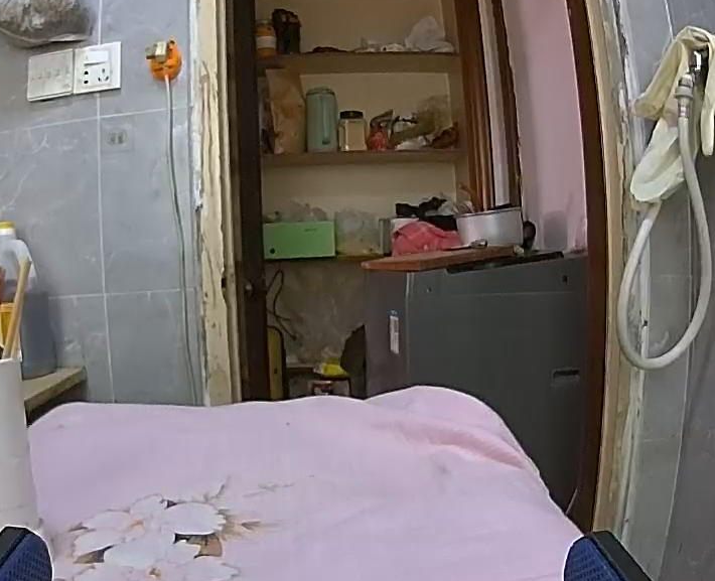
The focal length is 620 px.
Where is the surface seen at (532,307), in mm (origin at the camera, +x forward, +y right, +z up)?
(1392, 403, -34)

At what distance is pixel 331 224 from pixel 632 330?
4.298ft

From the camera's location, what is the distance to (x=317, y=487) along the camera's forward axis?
44.8 cm

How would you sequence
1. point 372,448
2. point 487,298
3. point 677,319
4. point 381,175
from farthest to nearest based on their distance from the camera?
point 381,175 > point 487,298 > point 677,319 > point 372,448

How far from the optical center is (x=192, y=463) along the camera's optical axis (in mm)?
493

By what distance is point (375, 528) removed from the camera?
1.231ft

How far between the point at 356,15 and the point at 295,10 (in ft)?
0.785

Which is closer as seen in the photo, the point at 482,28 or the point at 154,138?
the point at 154,138

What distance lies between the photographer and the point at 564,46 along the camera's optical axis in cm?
153.9

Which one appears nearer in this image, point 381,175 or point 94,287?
point 94,287

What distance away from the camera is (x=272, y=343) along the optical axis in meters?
2.047

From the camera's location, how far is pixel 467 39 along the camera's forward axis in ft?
7.126

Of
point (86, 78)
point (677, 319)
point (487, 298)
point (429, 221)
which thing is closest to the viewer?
point (86, 78)

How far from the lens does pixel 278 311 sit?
2.314 m

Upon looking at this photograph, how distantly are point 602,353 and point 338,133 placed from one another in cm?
144.9

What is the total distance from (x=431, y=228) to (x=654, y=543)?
1286 mm

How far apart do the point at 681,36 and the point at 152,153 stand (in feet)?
2.872

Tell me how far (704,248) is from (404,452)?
26.08 inches

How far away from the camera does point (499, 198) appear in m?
2.180

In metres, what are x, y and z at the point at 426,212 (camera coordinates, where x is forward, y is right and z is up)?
(2.228, 0.250, 0.281)

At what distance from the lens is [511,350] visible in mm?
1389

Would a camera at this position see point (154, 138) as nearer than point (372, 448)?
No

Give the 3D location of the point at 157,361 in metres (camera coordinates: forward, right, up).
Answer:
(0.971, -0.325, -0.114)
